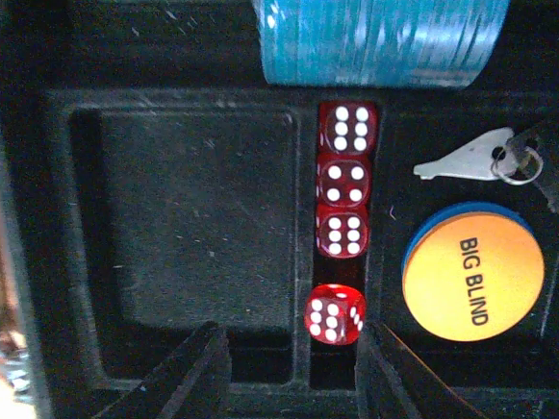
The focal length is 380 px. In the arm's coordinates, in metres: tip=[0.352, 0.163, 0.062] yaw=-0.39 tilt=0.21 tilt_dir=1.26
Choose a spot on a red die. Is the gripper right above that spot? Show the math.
Red die: at (336, 309)
Going straight down, the gripper lands at: (294, 282)
Offset right in the image: about 0.014 m
Offset up in the image: about -0.008 m
Image right, in the arm's axes = (cos(yaw), sin(yaw)) = (cos(-0.39), sin(-0.39)) = (0.925, -0.380)
Image up, in the arm's axes = (-sin(yaw), cos(yaw)) = (0.380, 0.925)
Move = offset right * image right + offset up * image up = 0.014 * (0.925, -0.380) + (-0.008) * (0.380, 0.925) = (0.010, -0.013) m
New position = tip + move = (0.352, 0.163) + (0.010, -0.013) = (0.362, 0.150) m
Length of the move = sqrt(0.010^2 + (-0.013)^2) = 0.016 m
Lined up (within 0.02 m)? 0.016 < 0.02, so yes
